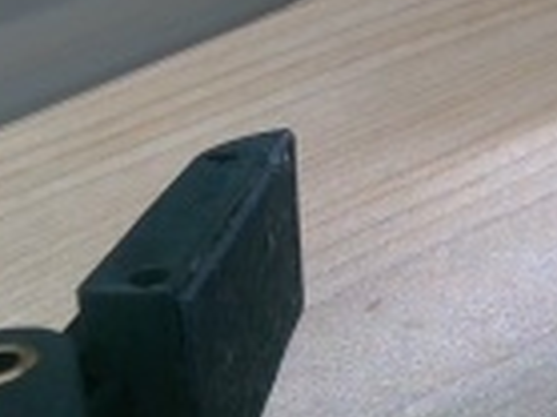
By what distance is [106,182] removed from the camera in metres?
0.157

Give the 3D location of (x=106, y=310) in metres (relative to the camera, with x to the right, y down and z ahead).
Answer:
(-0.013, 0.008, 0.072)

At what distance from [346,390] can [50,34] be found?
9.7 cm

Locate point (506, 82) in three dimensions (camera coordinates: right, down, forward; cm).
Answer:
(4.3, -2.4, 15.9)

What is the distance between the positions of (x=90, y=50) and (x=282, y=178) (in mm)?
94

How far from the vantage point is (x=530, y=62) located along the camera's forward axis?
16.1 centimetres

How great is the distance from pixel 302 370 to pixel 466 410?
0.081 feet

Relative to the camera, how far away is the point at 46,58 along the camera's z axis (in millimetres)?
177

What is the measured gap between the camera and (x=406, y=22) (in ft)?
0.564

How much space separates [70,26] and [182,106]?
0.110 ft

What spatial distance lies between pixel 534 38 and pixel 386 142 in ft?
0.129

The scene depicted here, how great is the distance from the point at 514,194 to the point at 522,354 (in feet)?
0.098

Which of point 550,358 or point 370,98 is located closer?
point 550,358

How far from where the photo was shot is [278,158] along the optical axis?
0.309 ft

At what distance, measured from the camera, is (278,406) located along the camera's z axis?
129 mm

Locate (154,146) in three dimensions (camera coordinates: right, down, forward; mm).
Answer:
(-21, -11, 161)

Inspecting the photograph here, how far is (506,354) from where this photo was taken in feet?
0.416

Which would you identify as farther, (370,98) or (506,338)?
(370,98)

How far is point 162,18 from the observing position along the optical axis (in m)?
0.180

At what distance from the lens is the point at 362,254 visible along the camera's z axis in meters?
0.141
